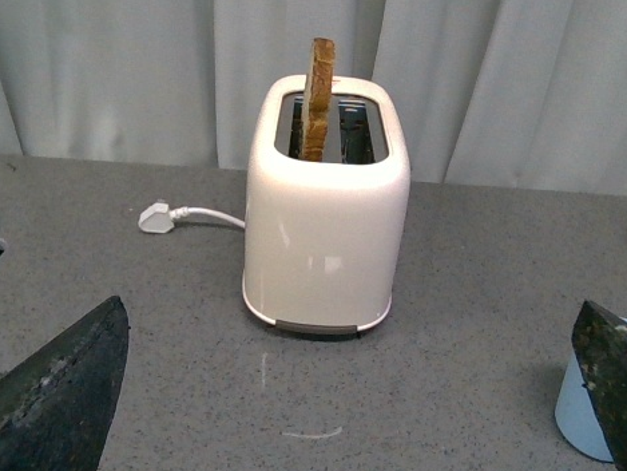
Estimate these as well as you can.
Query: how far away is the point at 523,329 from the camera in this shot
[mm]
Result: About 507 millimeters.
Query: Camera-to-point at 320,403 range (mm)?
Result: Somewhere near 423 millimeters.
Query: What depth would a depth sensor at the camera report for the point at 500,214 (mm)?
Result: Around 674 millimeters.
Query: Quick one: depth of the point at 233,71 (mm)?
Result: About 653 millimeters from the camera.
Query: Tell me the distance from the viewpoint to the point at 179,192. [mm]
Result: Maybe 666 millimeters.
